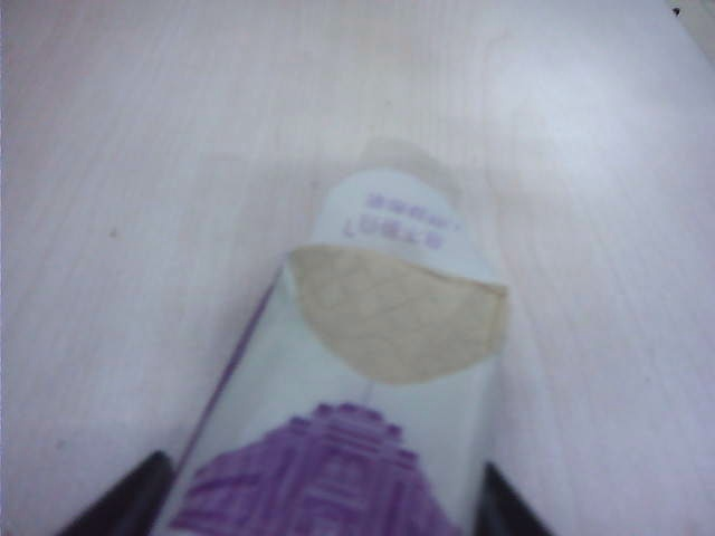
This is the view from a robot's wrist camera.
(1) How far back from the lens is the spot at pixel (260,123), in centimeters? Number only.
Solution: 15.6
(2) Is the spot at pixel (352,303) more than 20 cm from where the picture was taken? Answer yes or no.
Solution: no
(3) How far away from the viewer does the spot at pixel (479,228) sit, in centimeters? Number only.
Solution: 14.6
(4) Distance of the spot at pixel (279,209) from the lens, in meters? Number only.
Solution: 0.139
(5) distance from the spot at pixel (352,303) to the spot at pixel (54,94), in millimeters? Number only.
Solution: 119
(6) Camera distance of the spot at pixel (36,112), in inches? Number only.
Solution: 5.7
